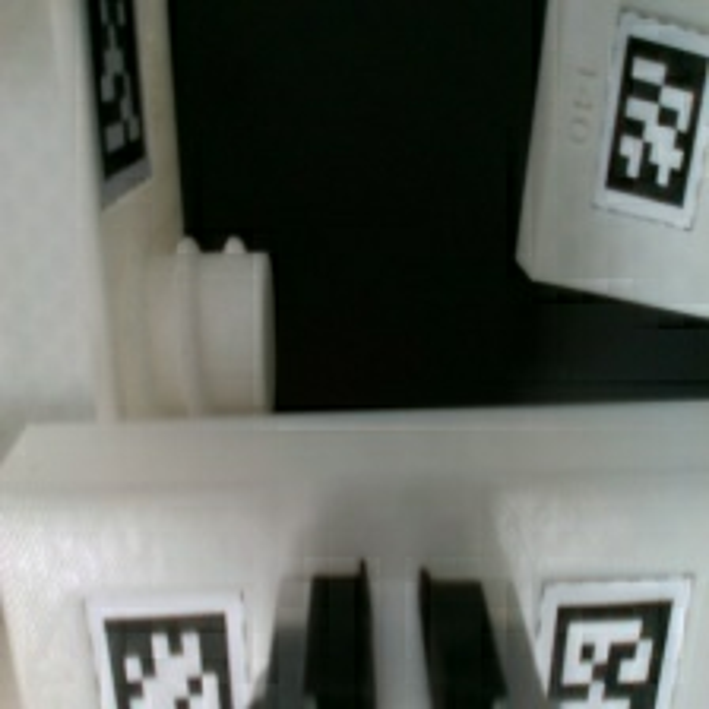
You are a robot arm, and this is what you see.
depth reading for point (422, 90)	126mm
estimated depth of point (349, 242)	132mm
sensor-to-point (337, 289) distance	134mm
distance from point (337, 289) to point (235, 251)	38mm
point (343, 276) to point (23, 109) straight line	82mm
measured depth of point (343, 276)	134mm
